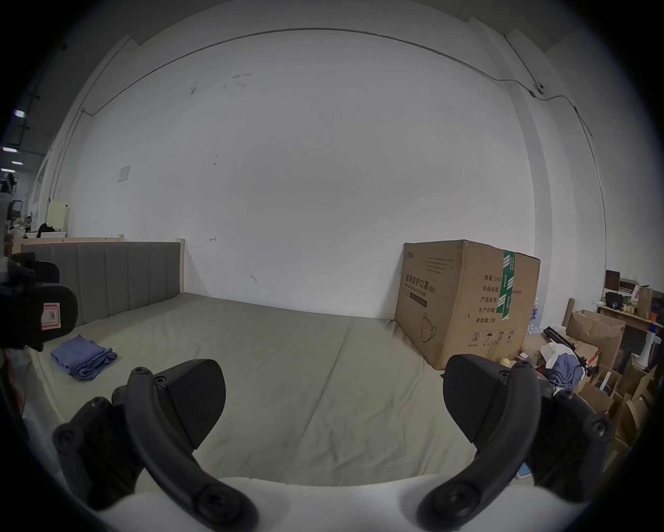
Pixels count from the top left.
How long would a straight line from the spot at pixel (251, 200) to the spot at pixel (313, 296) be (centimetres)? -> 73.6
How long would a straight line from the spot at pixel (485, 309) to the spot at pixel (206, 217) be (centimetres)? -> 164.2
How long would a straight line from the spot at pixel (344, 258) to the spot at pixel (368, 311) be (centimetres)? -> 37.7
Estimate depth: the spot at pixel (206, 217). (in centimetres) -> 116.1
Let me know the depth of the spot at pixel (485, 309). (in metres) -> 0.592
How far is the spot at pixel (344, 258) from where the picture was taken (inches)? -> 47.1
